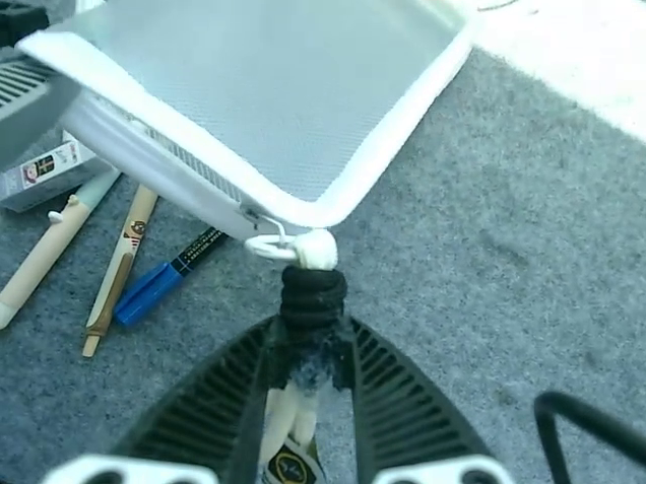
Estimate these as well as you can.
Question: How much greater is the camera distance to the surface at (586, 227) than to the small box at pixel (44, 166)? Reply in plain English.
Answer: The depth of the surface at (586, 227) minus the depth of the small box at pixel (44, 166) comes out to 3.9 cm.

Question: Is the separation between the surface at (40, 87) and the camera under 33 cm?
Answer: Yes.

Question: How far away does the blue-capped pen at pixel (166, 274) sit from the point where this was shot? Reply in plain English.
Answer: The distance between the lens and the blue-capped pen at pixel (166, 274) is 24.7 cm.

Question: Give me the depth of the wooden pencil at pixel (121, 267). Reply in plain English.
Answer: From the viewpoint of this photo, the wooden pencil at pixel (121, 267) is 24.5 cm away.

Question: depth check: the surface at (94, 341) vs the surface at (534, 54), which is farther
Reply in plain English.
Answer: Of the surface at (94, 341) and the surface at (534, 54), the one sitting further away is the surface at (534, 54).

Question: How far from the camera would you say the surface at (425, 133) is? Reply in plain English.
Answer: Seen from the camera, the surface at (425, 133) lies at a depth of 27.9 cm.

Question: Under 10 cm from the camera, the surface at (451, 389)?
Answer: No.

